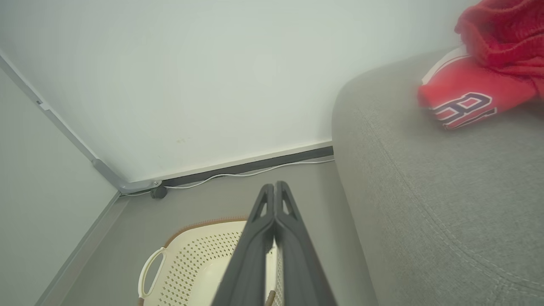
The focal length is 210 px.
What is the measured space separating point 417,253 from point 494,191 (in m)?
0.09

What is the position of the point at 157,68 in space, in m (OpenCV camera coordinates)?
(-0.337, -0.260, 0.628)

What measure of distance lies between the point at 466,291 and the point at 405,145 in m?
0.16

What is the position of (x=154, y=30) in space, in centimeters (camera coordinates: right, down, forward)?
(-31.1, -34.0, 56.3)

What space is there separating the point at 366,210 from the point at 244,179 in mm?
575

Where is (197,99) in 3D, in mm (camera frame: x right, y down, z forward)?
(-234, -179, 690)

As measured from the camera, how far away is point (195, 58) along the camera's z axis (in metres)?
0.61

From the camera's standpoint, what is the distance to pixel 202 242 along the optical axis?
53.7 cm

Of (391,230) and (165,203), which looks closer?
(391,230)

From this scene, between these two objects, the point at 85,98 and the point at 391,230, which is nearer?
the point at 391,230

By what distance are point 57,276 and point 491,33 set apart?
1138mm

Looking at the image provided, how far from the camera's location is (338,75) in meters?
0.62

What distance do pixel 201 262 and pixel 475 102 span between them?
62.6 centimetres

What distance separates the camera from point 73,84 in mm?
660

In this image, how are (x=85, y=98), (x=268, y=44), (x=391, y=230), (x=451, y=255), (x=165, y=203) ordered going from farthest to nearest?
(x=165, y=203), (x=85, y=98), (x=268, y=44), (x=391, y=230), (x=451, y=255)

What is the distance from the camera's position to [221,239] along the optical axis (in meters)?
0.53

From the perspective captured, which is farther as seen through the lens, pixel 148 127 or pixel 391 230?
pixel 148 127

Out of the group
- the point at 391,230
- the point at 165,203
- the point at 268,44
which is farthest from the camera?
the point at 165,203

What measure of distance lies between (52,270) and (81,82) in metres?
0.61

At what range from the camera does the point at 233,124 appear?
748 mm

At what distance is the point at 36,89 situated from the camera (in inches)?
26.21

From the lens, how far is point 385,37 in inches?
21.74

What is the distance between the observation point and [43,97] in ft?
2.25
